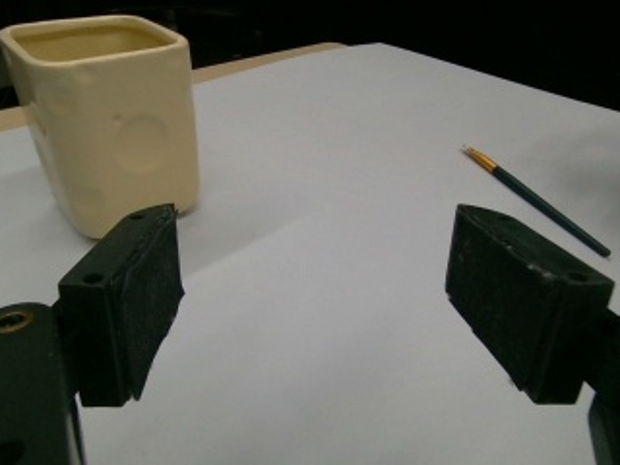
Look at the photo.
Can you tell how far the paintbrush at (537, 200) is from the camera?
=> 12.8 in.
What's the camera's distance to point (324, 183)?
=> 13.0 in.
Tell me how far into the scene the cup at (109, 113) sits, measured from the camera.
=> 8.1 in.
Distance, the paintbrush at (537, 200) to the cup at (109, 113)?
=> 11.8 in.
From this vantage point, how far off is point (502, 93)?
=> 20.8 in.
